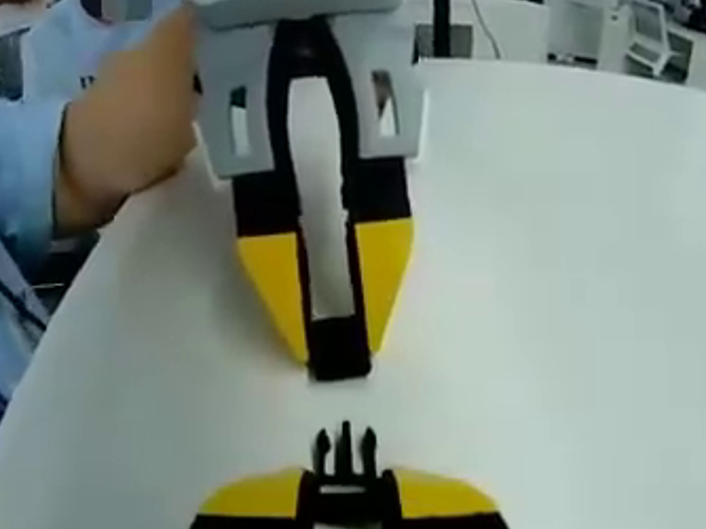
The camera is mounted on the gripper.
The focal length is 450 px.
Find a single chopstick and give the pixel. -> no single chopstick in view
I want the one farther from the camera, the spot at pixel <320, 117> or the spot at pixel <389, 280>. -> the spot at pixel <320, 117>
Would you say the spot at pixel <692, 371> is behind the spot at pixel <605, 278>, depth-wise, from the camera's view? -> no
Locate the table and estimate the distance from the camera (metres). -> <690, 326>, 0.17 m
